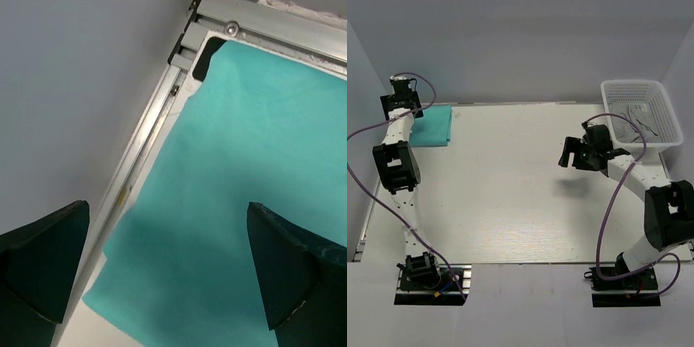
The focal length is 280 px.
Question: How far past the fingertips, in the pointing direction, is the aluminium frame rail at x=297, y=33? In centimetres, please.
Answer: Approximately 11.5 cm

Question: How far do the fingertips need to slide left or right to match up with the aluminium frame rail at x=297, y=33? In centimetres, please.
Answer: 8.7 cm to the right

